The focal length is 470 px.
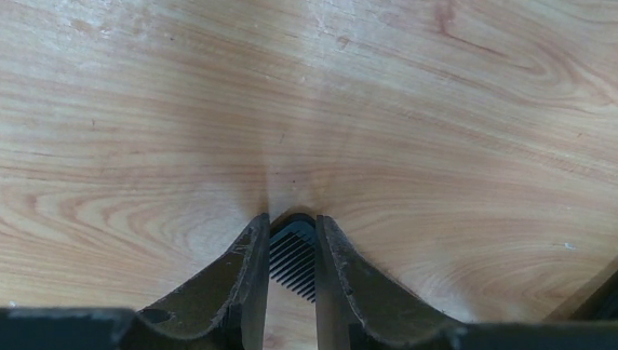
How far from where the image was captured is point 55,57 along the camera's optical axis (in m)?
0.107

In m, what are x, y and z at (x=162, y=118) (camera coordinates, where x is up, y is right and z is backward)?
(0.015, -0.038, -0.121)

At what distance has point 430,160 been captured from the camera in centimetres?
14.5

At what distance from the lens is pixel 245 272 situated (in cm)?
9.5

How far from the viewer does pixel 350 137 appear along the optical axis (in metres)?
0.135

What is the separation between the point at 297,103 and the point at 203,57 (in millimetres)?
27

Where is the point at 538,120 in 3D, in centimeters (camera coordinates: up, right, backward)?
(1.7, 6.9, -14.2)

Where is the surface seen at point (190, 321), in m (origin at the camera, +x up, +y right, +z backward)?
(-0.022, -0.018, -0.069)

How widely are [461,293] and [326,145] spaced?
0.100 m

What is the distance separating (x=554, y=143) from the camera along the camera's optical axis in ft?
0.490

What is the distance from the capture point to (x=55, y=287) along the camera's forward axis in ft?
0.506

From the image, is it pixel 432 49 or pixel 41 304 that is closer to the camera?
pixel 432 49

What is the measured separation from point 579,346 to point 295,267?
134 millimetres

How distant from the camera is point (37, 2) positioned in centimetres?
9.9

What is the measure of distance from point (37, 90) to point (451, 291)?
162mm

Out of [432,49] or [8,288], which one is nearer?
[432,49]

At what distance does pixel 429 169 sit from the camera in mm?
147

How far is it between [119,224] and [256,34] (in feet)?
0.240

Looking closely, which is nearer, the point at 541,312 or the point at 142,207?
the point at 142,207

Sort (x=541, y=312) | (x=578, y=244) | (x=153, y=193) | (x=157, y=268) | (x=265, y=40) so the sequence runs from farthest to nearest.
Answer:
(x=541, y=312) → (x=578, y=244) → (x=157, y=268) → (x=153, y=193) → (x=265, y=40)

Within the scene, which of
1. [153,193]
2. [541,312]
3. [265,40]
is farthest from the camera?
[541,312]

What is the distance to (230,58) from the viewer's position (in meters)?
0.114

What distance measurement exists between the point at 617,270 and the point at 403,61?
5.94 inches
